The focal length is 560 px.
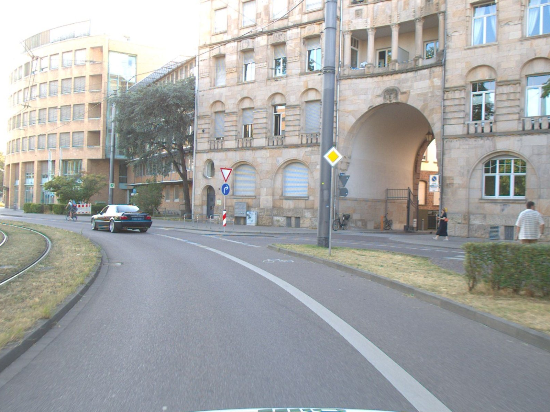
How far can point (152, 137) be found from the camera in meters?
45.7

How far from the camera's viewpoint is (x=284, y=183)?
39.8 metres

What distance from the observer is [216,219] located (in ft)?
142

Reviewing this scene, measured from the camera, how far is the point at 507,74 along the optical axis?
2999 cm

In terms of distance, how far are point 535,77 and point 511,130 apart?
4678 mm

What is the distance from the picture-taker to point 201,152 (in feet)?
146

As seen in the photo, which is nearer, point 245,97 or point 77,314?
point 77,314

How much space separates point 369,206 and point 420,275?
1128 inches

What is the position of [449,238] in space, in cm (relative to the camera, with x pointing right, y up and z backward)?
(913, -164, -2913)

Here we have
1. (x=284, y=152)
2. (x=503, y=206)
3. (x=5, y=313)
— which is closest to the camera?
(x=5, y=313)

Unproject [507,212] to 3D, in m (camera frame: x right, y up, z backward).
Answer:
(12.59, -0.33, -30.07)

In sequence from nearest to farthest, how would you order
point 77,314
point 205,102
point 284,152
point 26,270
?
point 77,314 < point 26,270 < point 284,152 < point 205,102

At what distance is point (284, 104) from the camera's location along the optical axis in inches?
1568

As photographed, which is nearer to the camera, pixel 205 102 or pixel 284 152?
pixel 284 152

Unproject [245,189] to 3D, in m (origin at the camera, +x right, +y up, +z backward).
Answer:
(-2.21, 1.24, -42.11)

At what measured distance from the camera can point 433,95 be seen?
32755 millimetres

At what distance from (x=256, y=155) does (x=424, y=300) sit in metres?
32.6

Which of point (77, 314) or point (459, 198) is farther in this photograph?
point (459, 198)

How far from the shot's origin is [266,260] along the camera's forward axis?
15.2 meters

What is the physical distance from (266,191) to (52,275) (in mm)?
29643

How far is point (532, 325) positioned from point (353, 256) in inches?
387

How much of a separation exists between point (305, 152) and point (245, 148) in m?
5.40

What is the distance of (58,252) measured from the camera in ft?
53.0
